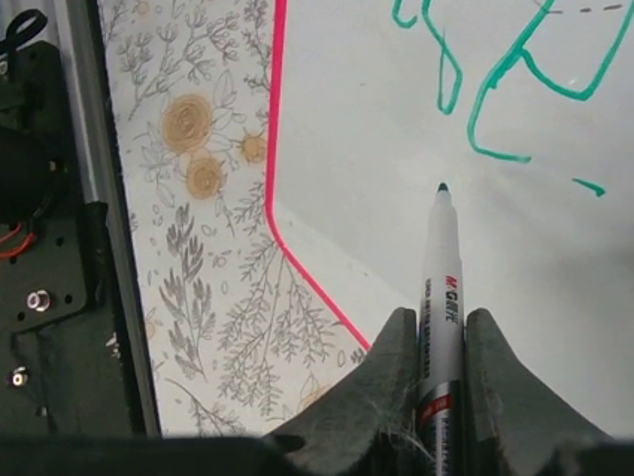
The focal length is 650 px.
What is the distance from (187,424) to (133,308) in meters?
0.087

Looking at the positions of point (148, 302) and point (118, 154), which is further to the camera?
point (118, 154)

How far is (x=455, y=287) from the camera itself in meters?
0.145

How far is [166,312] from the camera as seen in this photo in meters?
0.436

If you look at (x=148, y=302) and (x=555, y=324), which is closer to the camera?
(x=555, y=324)

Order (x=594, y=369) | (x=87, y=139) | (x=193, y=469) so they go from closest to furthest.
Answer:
1. (x=193, y=469)
2. (x=594, y=369)
3. (x=87, y=139)

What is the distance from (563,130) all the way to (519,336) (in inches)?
3.52

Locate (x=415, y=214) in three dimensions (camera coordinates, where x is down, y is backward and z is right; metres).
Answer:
(-0.009, -0.255, 0.040)

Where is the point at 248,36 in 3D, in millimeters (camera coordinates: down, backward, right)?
(-132, -439, -43)

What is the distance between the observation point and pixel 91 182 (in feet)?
1.569

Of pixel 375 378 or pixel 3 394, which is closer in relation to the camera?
pixel 375 378

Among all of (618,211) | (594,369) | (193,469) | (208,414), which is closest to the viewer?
(193,469)

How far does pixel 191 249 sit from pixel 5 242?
0.467 feet

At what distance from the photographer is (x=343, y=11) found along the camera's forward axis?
0.763ft

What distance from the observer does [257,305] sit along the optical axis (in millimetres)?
408

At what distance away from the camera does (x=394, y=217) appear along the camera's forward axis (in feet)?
0.884

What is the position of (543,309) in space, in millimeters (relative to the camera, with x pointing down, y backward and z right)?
(25, -213, 78)

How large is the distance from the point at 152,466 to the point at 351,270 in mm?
295

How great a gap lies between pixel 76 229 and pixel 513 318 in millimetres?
330

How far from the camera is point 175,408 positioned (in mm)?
424

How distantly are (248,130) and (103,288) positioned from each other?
142 millimetres

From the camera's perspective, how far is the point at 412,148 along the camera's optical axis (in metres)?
0.236

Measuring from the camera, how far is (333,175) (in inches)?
11.61
